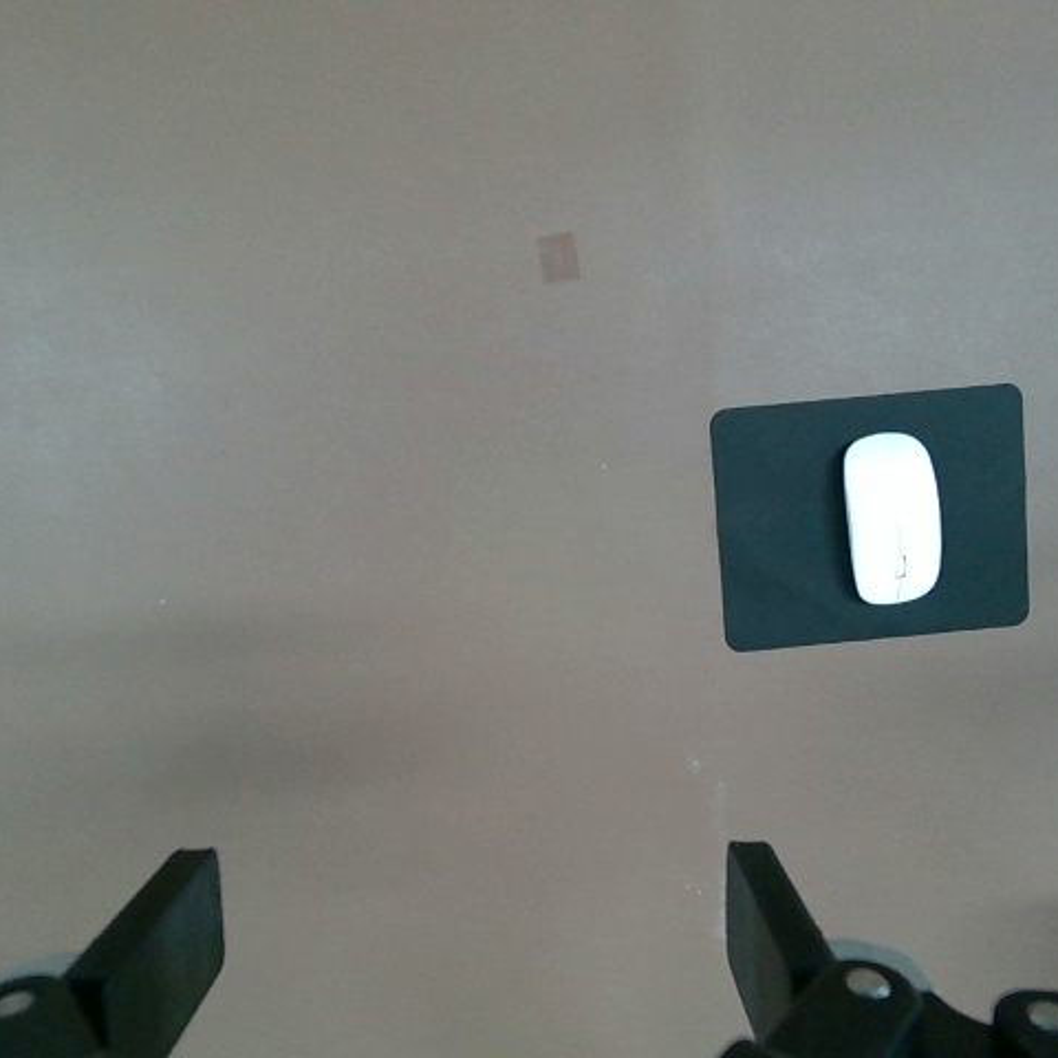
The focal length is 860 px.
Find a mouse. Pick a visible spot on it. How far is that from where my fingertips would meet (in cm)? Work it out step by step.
Where the fingertips would meet: at (477, 861), depth ≈ 16.4 cm
Mouse: at (893, 519), depth ≈ 54.7 cm
Ahead = object depth − fingertip depth = 54.7 − 16.4 = 38.3 cm
Right of the fingertips ≈ 24.3 cm
Down from the fingertips ≈ -7.5 cm
Distance = √(ahead² + right² + down²) = √(38.3² + 24.3² + (-7.5)²) = 46.0 cm
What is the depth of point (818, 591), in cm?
57.2
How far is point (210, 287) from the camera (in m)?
0.546
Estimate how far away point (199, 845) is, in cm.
58.9
